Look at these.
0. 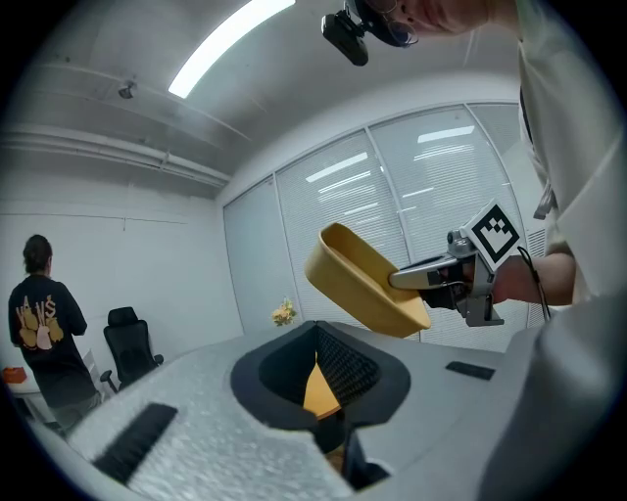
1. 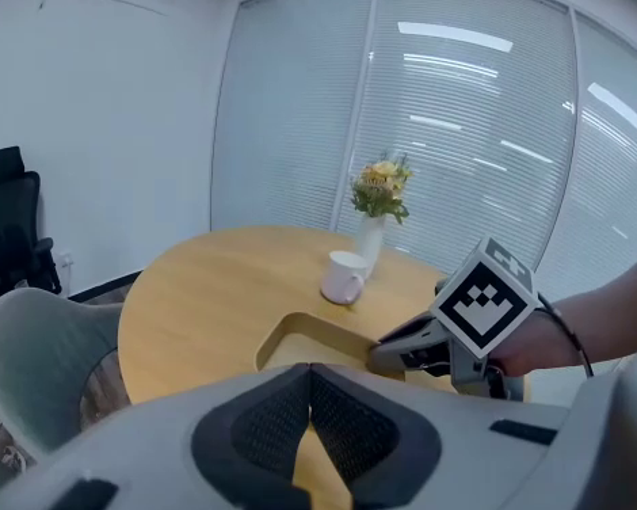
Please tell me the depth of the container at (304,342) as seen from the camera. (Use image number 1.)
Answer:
Approximately 0.26 m.
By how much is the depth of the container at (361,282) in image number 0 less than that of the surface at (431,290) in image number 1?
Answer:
0.48 m.
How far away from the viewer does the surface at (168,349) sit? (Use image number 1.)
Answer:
Approximately 0.23 m.
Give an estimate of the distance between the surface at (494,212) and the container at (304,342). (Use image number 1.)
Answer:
Approximately 1.06 m.
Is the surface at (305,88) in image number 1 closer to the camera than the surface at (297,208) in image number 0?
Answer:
Yes.
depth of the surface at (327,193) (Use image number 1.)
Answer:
Approximately 1.15 m.
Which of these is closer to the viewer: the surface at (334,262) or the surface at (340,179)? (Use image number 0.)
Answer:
The surface at (334,262).
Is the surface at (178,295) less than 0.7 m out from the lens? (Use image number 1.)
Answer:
Yes.
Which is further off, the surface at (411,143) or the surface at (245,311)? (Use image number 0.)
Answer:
The surface at (245,311).
